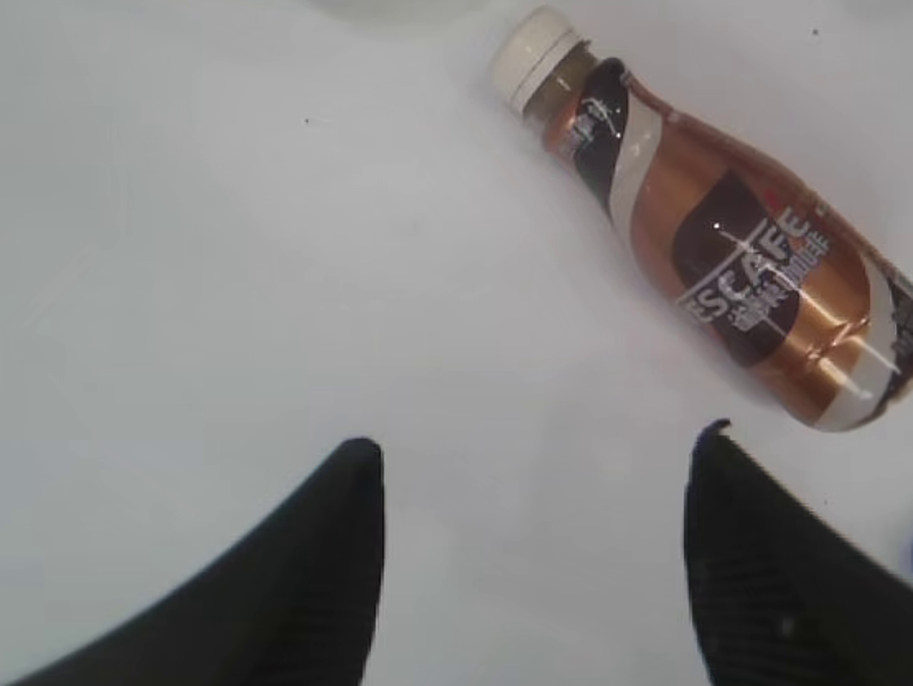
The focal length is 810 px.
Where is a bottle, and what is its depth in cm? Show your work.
Location: (806, 307)
Edge pixels: (514, 33), (900, 395)
Apparent size = sqrt((900 - 514)^2 + (395 - 33)^2) = 529 px
Actual size: about 16.1 cm
Depth = focal length * actual size / apparent size = 810 * 16.1 / 529 = 24.7 cm
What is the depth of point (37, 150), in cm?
28.5
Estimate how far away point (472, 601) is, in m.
0.293
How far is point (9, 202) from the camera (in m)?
0.285
